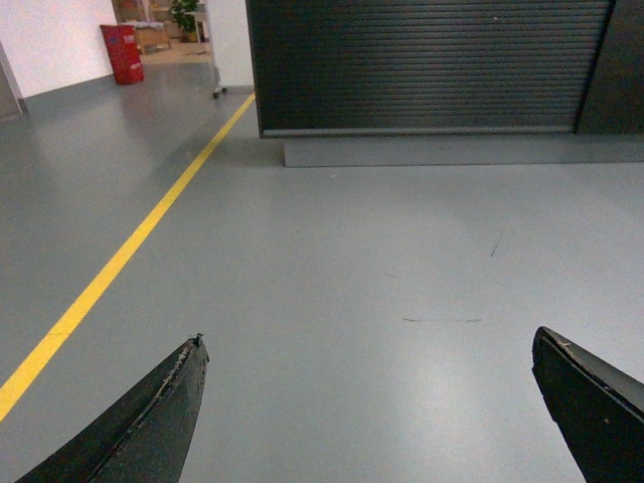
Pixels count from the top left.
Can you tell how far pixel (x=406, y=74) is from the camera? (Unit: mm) 1491 millimetres
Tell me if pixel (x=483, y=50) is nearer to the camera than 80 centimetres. no
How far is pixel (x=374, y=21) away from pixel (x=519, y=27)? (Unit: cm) 50.8 centimetres
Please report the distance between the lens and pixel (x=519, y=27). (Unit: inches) 55.4 inches
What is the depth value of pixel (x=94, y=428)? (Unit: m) 0.069 metres
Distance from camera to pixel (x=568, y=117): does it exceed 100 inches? no
